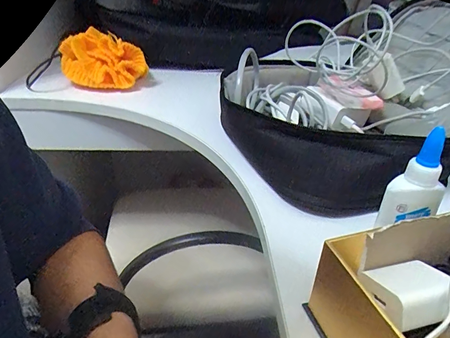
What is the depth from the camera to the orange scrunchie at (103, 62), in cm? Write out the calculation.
Opposite edges: (58, 46), (145, 75)
Physical span across the view ≈ 14.4 cm
Apparent span = √((145 - 58)² + (75 - 46)²) = 92 px
Focal length ≈ 350 px
Distance from the camera = focal length × physical span / apparent span = 350 × 14.4 / 92 = 54.8 cm
